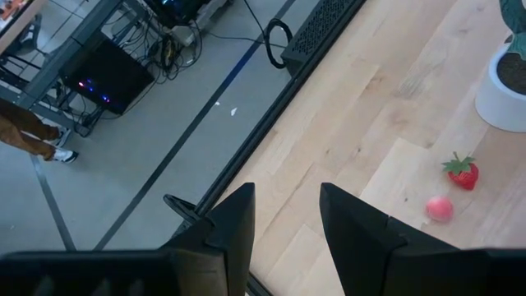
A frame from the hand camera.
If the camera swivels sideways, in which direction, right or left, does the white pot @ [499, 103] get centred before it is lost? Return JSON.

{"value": "right"}

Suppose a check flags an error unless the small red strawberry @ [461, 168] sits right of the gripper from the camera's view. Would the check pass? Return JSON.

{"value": "yes"}

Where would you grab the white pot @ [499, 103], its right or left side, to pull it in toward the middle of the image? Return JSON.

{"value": "left"}

